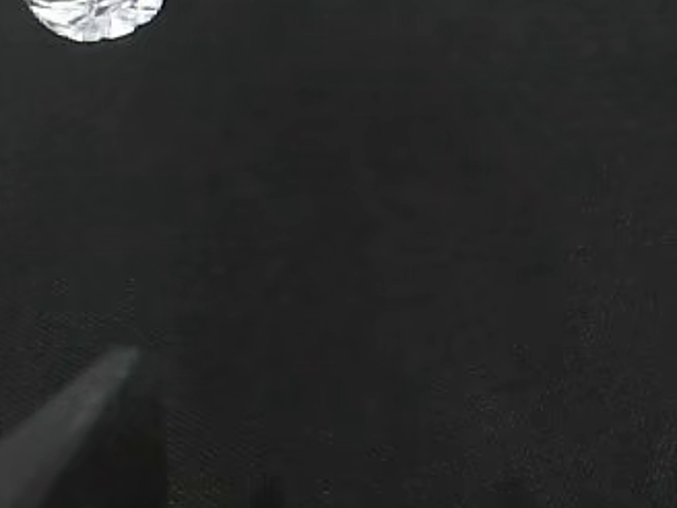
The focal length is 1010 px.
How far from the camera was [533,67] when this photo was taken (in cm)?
35.1

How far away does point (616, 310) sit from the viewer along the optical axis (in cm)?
29.4

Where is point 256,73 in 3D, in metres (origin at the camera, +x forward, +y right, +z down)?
(0.367, -0.029, -0.065)

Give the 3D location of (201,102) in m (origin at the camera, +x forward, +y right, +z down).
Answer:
(0.363, -0.048, -0.054)

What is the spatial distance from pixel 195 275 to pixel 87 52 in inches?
4.41

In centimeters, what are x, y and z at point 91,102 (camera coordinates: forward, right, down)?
(36.9, -8.7, -5.4)

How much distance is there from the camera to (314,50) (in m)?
0.370

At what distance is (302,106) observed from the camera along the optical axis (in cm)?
35.5

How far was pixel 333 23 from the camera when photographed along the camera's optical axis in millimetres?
376

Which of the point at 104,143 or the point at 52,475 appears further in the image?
the point at 104,143

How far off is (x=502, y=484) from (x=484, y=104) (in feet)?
0.443

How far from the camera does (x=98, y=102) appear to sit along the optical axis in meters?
0.369

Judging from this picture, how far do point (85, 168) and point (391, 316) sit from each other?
0.122 metres

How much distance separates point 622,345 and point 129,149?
0.178m

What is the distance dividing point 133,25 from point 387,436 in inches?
7.61

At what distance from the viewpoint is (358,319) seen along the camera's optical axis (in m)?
0.305

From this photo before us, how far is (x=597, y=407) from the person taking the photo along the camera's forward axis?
0.279 meters

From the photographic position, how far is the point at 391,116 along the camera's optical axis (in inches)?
13.68

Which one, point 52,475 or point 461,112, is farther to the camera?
point 461,112

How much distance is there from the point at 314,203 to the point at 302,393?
0.067 m

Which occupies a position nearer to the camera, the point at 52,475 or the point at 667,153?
the point at 52,475
